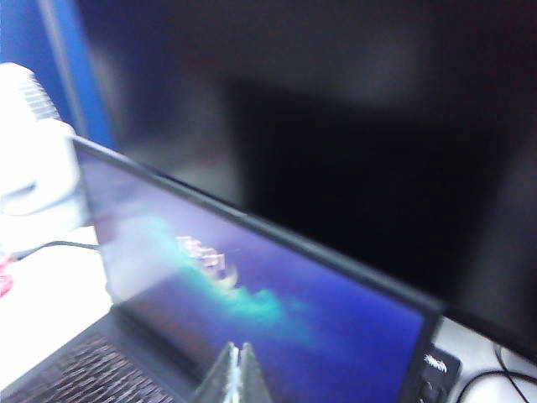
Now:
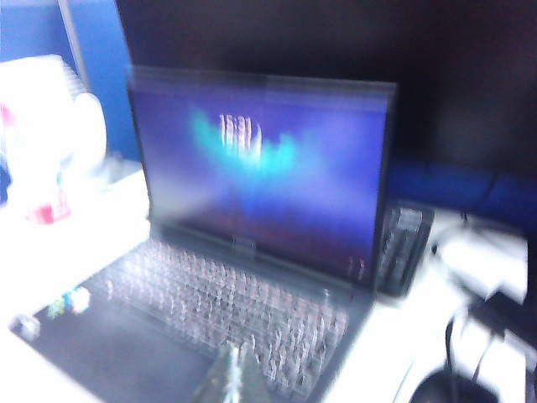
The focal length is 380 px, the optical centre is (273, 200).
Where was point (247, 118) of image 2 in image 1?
[220, 254]
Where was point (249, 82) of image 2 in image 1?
[225, 212]
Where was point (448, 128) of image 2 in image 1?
[505, 294]
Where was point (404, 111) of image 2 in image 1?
[445, 256]
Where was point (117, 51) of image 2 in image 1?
hidden
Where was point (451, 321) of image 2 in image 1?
out of view
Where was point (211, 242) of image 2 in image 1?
[174, 360]
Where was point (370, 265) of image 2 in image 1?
out of view
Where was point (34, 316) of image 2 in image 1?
out of view
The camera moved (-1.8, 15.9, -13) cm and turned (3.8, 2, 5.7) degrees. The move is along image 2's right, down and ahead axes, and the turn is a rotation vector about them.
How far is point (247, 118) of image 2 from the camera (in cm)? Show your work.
Same point in image 1: (220, 254)
Lens distortion: small
Corrected for the turn = (220, 254) rotated by (-3.8, -2, -5.7) degrees = (213, 286)
Shift in y = 286 − 118 = 168 px
Pixels from centre = 286 − 200 = 86 px
Depth = (focal length × move down − pixels from centre × move ahead) / shift = (380 × 15.9 − 86 × (-13)) / 168 = (6042 − (-1118)) / 168 = 7160 / 168 = 42.6 cm
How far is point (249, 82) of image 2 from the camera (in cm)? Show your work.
Same point in image 1: (225, 212)
Lens distortion: small
Corrected for the turn = (225, 212) rotated by (-3.8, -2, -5.7) degrees = (214, 243)
Shift in y = 243 − 82 = 161 px
Pixels from centre = 243 − 200 = 43 px
Depth = (focal length × move down − pixels from centre × move ahead) / shift = (380 × 15.9 − 43 × (-13)) / 161 = (6042 − (-559)) / 161 = 6601 / 161 = 41.0 cm
